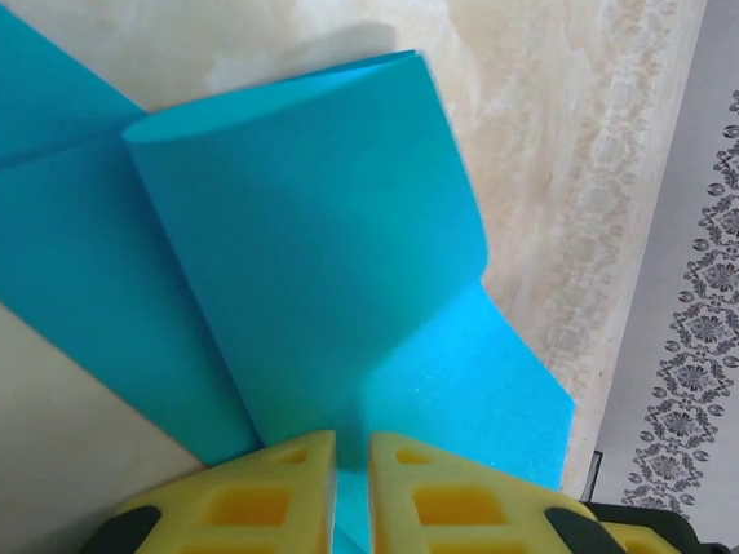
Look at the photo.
What distance separates the paper @ (319, 252) from the camera (mm)? Just the number.

78

Along the viewing direction, how far away is pixel (386, 425) (mm)? Just the number.

101

What is the distance between pixel (570, 129) and the paper @ (319, 252), measured point to point (mm)? Just the number.

151

Range to pixel (191, 242) (mm)? Just the number.

63

What's the additional depth of pixel (718, 318) compared with pixel (620, 249) (mm)? Just the number.

183

